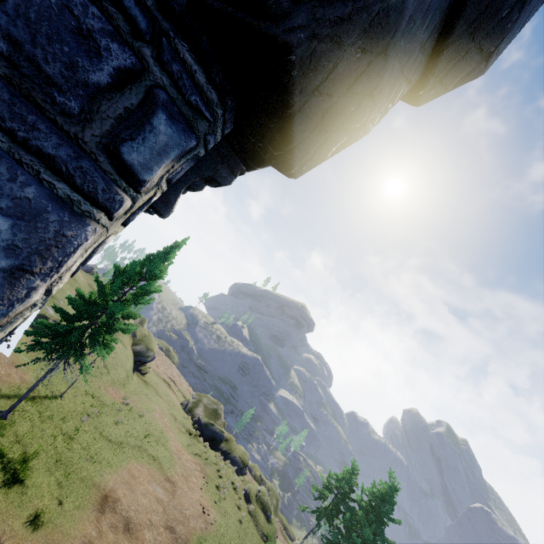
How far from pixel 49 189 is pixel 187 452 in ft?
134

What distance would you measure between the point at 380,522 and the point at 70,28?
3588 cm

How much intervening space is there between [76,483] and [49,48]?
23766 mm

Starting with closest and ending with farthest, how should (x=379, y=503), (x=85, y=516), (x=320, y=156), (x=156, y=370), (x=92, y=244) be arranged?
(x=92, y=244) → (x=320, y=156) → (x=85, y=516) → (x=379, y=503) → (x=156, y=370)

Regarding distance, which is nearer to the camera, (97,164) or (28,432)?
(97,164)

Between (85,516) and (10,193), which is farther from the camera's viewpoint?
(85,516)

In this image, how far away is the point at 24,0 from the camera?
110 cm

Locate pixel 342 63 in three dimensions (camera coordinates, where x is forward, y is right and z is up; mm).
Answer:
(1345, 351, 1032)

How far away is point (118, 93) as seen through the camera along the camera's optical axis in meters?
1.30

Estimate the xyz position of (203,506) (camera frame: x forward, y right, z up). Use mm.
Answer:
(25500, -6415, -21954)

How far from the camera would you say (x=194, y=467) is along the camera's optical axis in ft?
103

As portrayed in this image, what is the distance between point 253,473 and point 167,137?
74.9m

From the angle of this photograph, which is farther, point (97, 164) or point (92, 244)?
point (92, 244)

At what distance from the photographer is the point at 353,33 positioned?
48.8 inches

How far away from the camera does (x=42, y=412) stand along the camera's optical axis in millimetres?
18859

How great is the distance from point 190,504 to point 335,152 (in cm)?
3201

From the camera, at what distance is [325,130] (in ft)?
5.55

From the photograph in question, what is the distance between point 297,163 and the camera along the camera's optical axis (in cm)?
180

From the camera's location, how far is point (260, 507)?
30.8 meters

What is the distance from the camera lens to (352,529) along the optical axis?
26094 mm

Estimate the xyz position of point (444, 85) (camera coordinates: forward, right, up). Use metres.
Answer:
(2.26, 1.43, 1.55)

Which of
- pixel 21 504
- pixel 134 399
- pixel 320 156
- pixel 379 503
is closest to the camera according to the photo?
pixel 320 156

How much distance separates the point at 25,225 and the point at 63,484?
22.4 m
